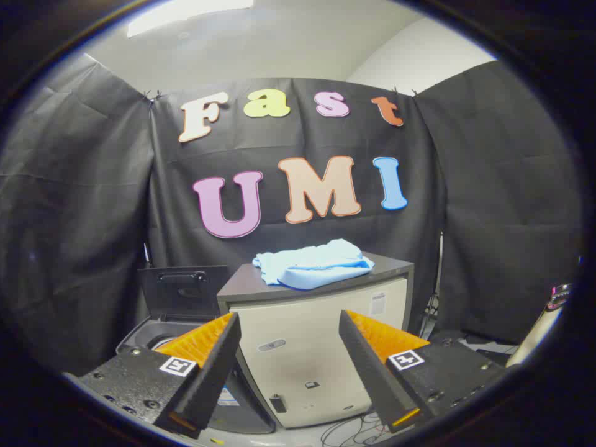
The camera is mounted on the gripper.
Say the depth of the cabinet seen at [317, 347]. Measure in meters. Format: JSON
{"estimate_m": 0.320}

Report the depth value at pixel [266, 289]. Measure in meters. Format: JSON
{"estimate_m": 0.329}

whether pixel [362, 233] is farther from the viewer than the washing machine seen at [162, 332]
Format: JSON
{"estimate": true}

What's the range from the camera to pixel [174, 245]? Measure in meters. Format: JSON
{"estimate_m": 0.761}

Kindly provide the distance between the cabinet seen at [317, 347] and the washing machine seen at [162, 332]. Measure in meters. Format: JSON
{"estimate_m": 0.500}

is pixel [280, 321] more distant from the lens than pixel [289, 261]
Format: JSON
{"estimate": false}

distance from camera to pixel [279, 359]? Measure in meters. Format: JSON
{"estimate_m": 0.308}

